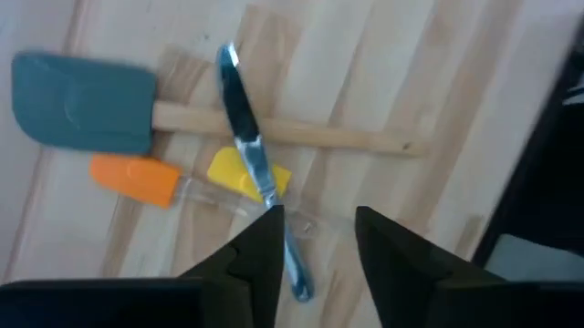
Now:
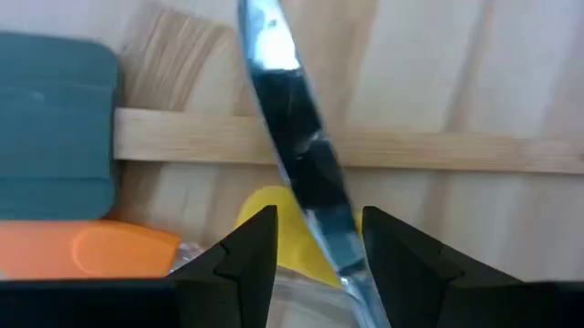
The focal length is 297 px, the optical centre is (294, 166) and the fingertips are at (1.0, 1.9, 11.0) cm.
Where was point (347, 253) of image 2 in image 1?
[265, 180]
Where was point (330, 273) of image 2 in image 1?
[256, 193]
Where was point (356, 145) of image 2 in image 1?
[277, 129]
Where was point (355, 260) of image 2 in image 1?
[269, 185]
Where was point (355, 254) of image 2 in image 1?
[269, 182]
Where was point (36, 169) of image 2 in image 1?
[113, 128]
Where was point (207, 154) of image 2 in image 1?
[197, 129]
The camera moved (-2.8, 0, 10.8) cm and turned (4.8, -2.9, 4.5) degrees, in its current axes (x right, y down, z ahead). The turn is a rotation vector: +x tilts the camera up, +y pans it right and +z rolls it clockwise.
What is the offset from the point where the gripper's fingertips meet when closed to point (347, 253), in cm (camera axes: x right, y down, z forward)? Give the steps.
In image 1: (265, 180)
Lens distortion: small
With the camera's turn undone = (265, 180) rotated by (-4.8, 2.9, -4.5) degrees = (282, 207)
Shift in x = 282 - 347 = -65 px
Pixels from centre = 282 - 294 = -12 px
Depth = (focal length * move right - pixels from centre * move ahead) / shift = (297 * (-2.8) - (-12) * 10.8) / (-65) = (-831.6 - (-129.6)) / (-65) = -702 / (-65) = 10.8 cm
Right of the camera = (x - centre x) * depth / focal length = (347 - 294) * 10.8 / 297 = 1.9 cm
Down from the camera = (y - centre y) * depth / focal length = (253 - 166) * 10.8 / 297 = 3.2 cm
Offset = (right, down, depth) - fingertips = (1.9, 3.2, 10.8) - (1.0, 1.9, 11.0) = (0.9, 1.3, -0.2) cm
If I closed now, would that point be between the fingertips? maybe
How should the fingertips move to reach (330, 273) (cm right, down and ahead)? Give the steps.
In image 1: (256, 193)
Lens distortion: small
With the camera's turn undone = (256, 193) rotated by (-4.8, 2.9, -4.5) degrees = (274, 220)
Shift in x = 274 - 330 = -56 px
Pixels from centre = 274 - 294 = -20 px
Depth = (focal length * move right - pixels from centre * move ahead) / shift = (297 * (-2.8) - (-20) * 10.8) / (-56) = (-831.6 - (-216)) / (-56) = -615.6 / (-56) = 11.0 cm
Right of the camera = (x - centre x) * depth / focal length = (330 - 294) * 11.0 / 297 = 1.3 cm
Down from the camera = (y - centre y) * depth / focal length = (273 - 166) * 11.0 / 297 = 4.0 cm
Offset = (right, down, depth) - fingertips = (1.3, 4.0, 11.0) - (1.0, 1.9, 11.0) = (0.3, 2.1, 0.0) cm
If I closed now, would that point be between the fingertips? no
